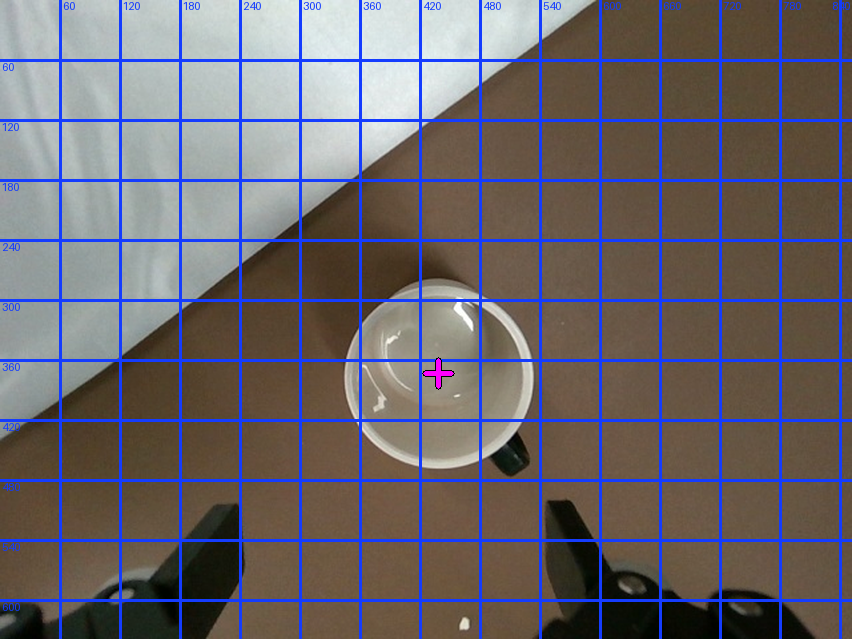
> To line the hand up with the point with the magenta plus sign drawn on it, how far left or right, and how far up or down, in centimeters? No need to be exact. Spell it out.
right: two centimetres, up: one centimetre
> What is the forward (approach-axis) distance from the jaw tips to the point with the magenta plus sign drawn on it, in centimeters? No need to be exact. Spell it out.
eighteen centimetres
